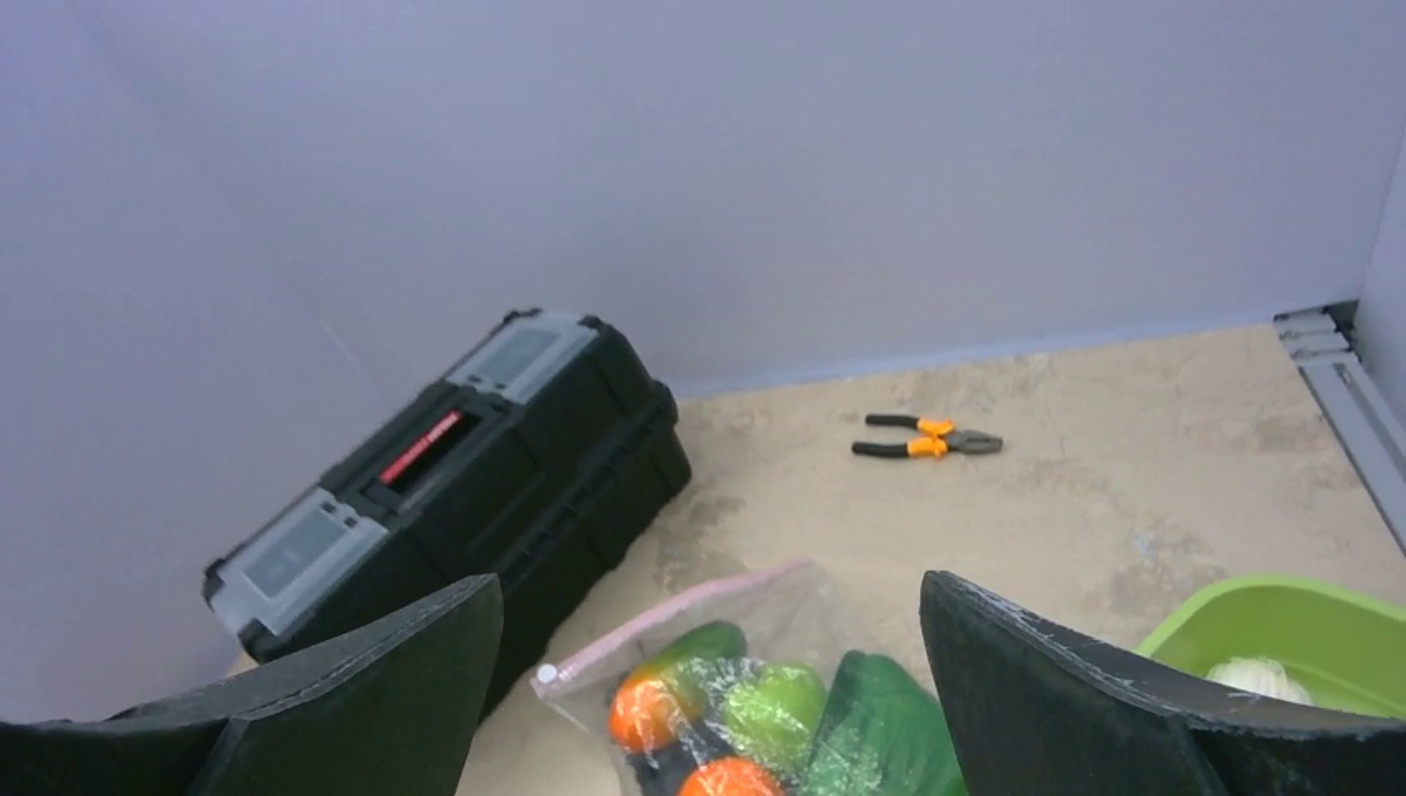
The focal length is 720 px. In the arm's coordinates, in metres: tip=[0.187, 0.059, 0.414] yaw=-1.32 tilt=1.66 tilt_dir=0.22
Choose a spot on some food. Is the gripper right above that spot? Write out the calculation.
Food: pixel (773, 705)
Spot straight below the gripper: below the image
Error right in the image: about -0.073 m
Error up in the image: about 0.166 m
Image right, in the arm's axes = (cos(yaw), sin(yaw)) = (cos(-1.32), sin(-1.32)) = (0.248, -0.969)
Image up, in the arm's axes = (-sin(yaw), cos(yaw)) = (0.969, 0.248)
Move = error right * image right + error up * image up = -0.073 * (0.248, -0.969) + 0.166 * (0.969, 0.248) = (0.143, 0.112) m
New position = tip + move = (0.187, 0.059) + (0.143, 0.112) = (0.330, 0.171) m
Distance to move = sqrt(0.143^2 + 0.112^2) = 0.182 m
Lined up (within 0.02 m)? 0.182 >= 0.02, so no
